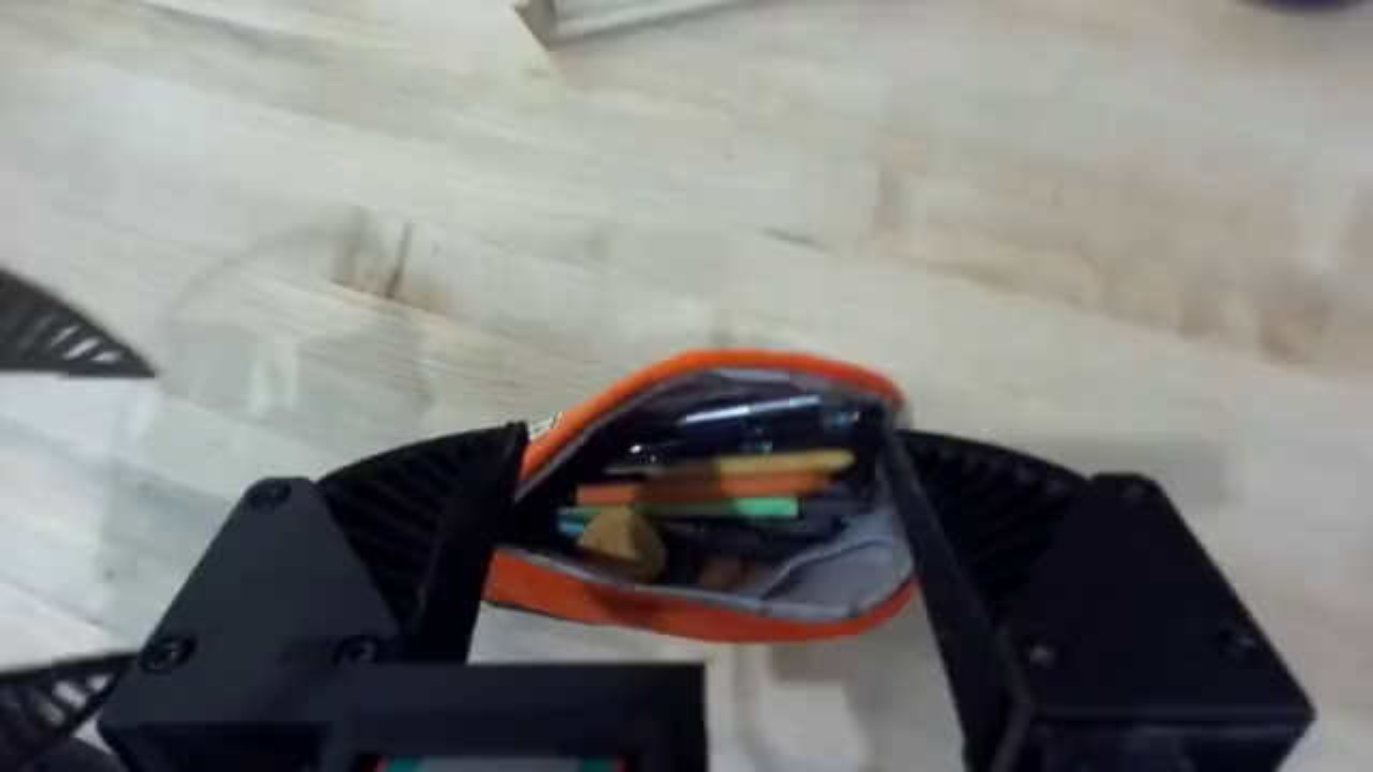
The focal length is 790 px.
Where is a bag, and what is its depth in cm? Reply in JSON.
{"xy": [788, 414], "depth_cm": 35.6}
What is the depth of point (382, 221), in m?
0.451
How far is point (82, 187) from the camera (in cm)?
49.6
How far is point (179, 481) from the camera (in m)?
0.454
